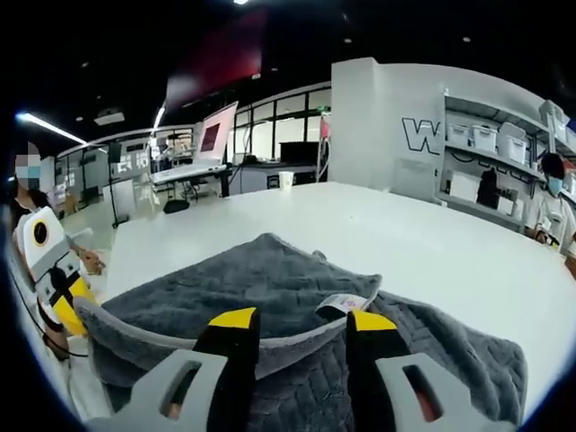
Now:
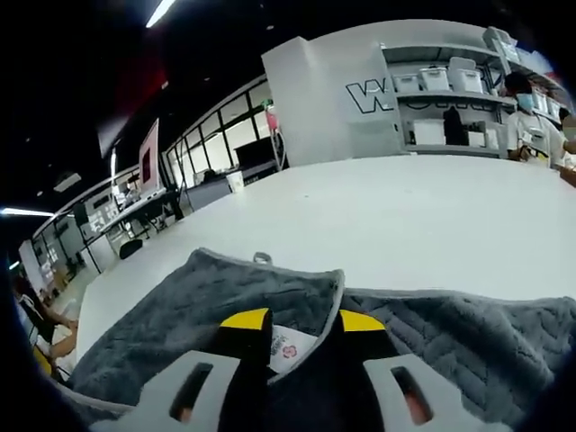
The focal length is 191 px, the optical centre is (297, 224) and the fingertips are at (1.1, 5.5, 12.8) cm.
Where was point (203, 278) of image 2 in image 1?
[274, 256]
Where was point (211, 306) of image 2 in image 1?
[288, 277]
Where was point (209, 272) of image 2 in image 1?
[278, 253]
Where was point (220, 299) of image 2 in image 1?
[291, 274]
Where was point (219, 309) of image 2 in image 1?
[294, 281]
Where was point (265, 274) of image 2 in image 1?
[324, 267]
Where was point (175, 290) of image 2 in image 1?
[248, 259]
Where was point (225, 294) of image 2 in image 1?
[295, 272]
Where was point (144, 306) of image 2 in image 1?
[212, 264]
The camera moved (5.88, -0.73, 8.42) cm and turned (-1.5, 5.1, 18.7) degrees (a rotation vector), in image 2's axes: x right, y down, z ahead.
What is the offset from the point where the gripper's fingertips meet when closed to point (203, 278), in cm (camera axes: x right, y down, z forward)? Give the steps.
Same point in image 1: (274, 256)
Lens distortion: too large to triangulate
Depth ≈ 18.8 cm
Right of the camera ≈ -10.5 cm
Down from the camera ≈ 6.1 cm
From the fingertips = (right, down, depth) - fingertips = (-10.5, 6.1, 18.8) - (1.1, 5.5, 12.8) = (-11.6, 0.6, 6.0) cm
Is that point where the fingertips would close? no
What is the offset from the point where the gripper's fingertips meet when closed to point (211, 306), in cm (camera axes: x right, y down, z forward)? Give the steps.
Same point in image 1: (288, 277)
Lens distortion: too large to triangulate
Depth ≈ 14.6 cm
Right of the camera ≈ -7.7 cm
Down from the camera ≈ 7.3 cm
From the fingertips = (right, down, depth) - fingertips = (-7.7, 7.3, 14.6) - (1.1, 5.5, 12.8) = (-8.8, 1.8, 1.8) cm
Is that point where the fingertips would close? no
